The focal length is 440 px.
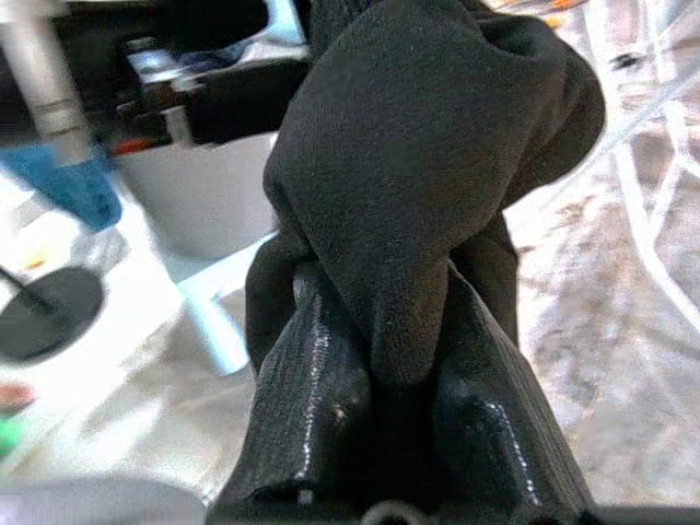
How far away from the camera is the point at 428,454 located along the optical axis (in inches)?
2.43

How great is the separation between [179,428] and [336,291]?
0.958 metres

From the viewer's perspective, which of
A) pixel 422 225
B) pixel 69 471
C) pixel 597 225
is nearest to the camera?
pixel 422 225

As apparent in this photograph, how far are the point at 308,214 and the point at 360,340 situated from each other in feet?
0.067

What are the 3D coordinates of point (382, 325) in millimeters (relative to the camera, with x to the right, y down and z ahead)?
(4, 9, 60)

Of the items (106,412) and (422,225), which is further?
(106,412)

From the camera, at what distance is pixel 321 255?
68mm

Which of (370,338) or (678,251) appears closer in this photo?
(370,338)

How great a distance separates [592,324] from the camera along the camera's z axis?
2.924 ft

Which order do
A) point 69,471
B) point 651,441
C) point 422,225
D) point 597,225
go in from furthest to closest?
point 597,225, point 69,471, point 651,441, point 422,225

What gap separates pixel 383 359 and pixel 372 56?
4.6cm

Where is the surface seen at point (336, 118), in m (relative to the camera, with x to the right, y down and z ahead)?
(-0.002, -0.021, 0.067)

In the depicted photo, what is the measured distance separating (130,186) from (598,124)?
27.39 inches

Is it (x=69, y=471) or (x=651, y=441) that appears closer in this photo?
(x=651, y=441)

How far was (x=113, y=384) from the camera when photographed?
3.241ft

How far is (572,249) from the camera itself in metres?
1.022

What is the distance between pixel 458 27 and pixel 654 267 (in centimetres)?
93.5

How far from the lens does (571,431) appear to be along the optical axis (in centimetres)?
76.3

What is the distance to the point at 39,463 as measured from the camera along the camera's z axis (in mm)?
892

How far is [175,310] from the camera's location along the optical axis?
110.4cm

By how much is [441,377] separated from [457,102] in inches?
1.53

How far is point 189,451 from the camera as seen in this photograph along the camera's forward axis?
0.863 metres

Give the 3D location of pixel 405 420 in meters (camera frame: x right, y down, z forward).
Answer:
(0.008, 0.023, 0.061)
